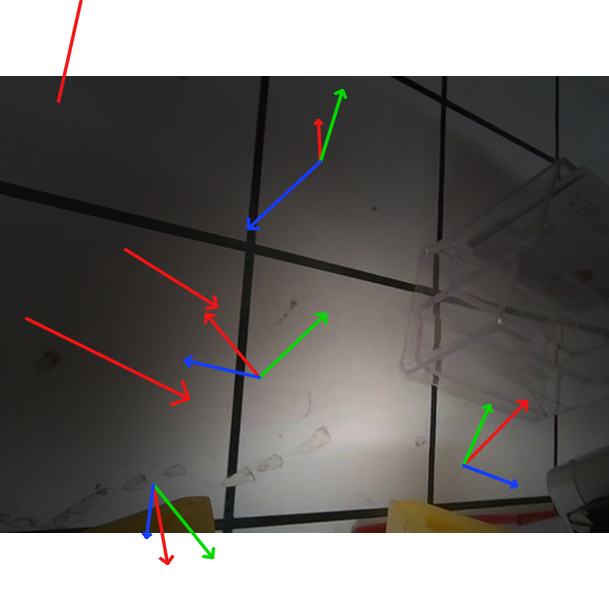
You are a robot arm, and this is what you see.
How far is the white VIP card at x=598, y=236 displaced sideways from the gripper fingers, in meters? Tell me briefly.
About 0.128 m to the right, I think.
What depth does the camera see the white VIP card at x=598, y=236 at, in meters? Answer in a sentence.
The depth is 0.202 m.
